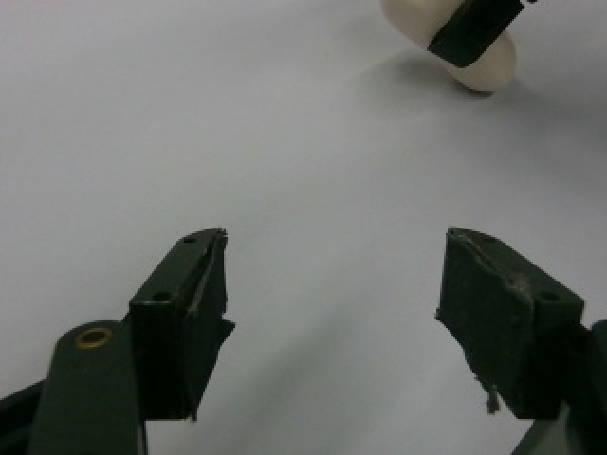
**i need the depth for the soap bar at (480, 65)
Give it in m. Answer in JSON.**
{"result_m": 0.219}

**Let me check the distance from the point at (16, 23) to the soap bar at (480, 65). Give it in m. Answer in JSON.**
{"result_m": 0.284}

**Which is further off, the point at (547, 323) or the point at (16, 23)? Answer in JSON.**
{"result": "point at (16, 23)"}

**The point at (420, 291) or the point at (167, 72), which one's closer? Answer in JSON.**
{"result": "point at (420, 291)"}

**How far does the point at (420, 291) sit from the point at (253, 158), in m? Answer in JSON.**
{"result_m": 0.099}

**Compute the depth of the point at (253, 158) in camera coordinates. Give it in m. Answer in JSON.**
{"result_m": 0.201}

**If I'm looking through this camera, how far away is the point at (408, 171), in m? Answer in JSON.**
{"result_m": 0.203}

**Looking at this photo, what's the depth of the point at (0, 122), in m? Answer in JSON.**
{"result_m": 0.203}

